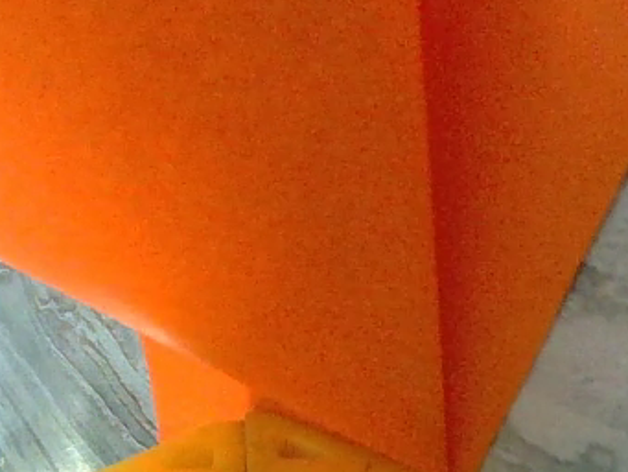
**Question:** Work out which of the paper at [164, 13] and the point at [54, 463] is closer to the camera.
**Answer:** the paper at [164, 13]

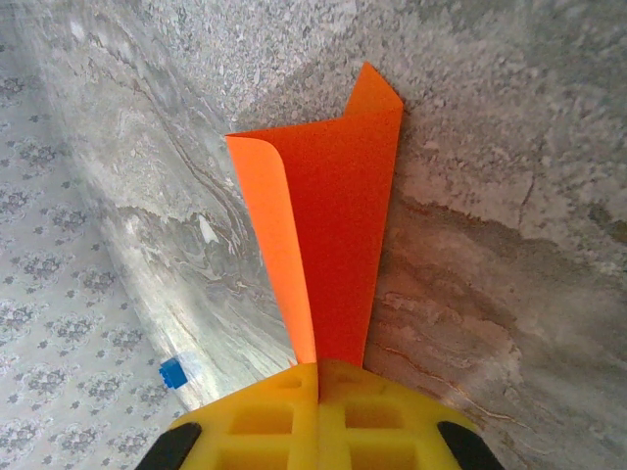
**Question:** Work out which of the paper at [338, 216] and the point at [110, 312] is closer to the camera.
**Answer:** the paper at [338, 216]

